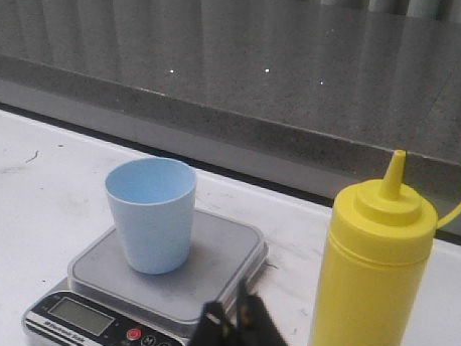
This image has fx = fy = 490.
**Question:** is the cup at pixel (x=151, y=189) over 37 mm wide
True or false?
**Answer:** True.

**Question:** Give an estimate of the overall length of the cup at pixel (x=151, y=189). Give it in mm.
**Answer:** 100

**Question:** How far does the yellow bottle at pixel (x=383, y=224) lie from the point of view of this shot? Give it in mm.
**Answer:** 287

